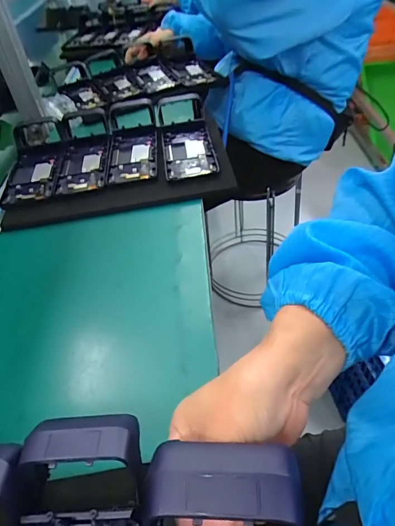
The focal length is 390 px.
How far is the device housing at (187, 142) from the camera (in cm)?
64.2
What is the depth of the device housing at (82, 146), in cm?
66.5
